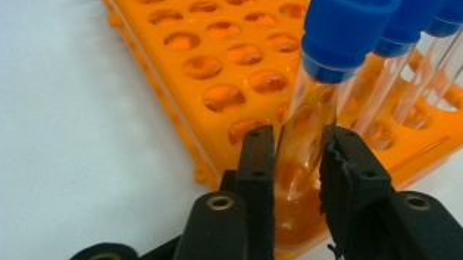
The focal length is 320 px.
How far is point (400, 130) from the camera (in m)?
0.133
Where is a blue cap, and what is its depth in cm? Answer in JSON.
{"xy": [346, 5], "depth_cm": 5.1}
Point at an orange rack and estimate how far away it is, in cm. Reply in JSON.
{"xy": [207, 21], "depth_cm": 17.0}
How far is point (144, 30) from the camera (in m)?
0.160
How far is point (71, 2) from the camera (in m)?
0.251
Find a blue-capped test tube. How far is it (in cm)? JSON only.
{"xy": [365, 9], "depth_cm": 5.0}
